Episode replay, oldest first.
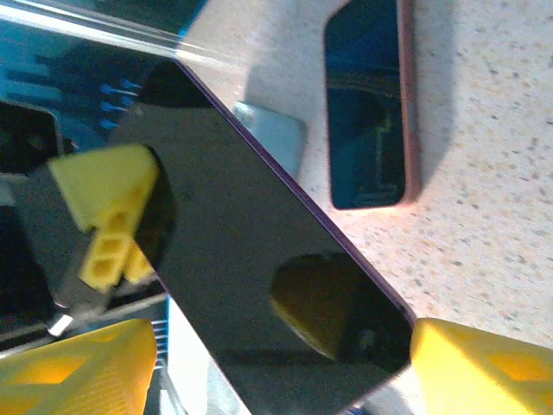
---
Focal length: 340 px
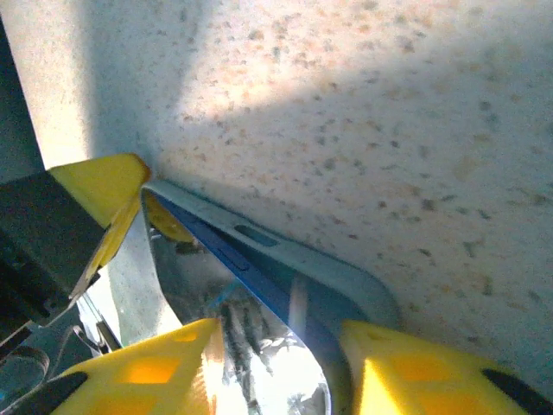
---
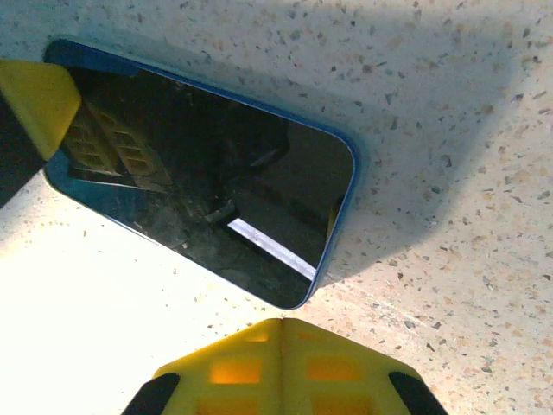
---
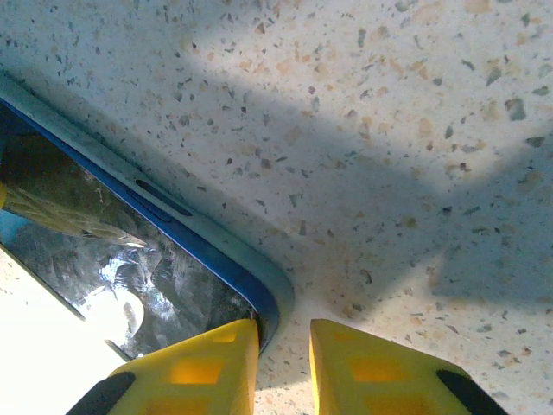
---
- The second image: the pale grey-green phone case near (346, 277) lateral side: right
